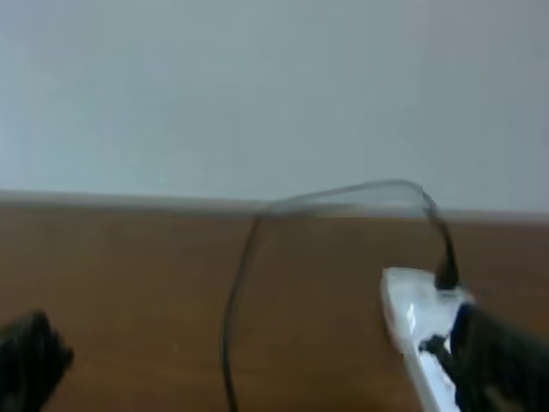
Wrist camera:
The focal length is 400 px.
Of the spot at (x=408, y=379) and the spot at (x=358, y=316), the camera is closer to the spot at (x=408, y=379).
In this image, the depth of the socket at (x=417, y=338) is roughly 13 inches.
The spot at (x=118, y=299) is at a depth of 17 inches.
The depth of the spot at (x=380, y=384) is 13 inches.
The segment joining the socket at (x=417, y=338) and the spot at (x=511, y=101) has a length of 16 inches.
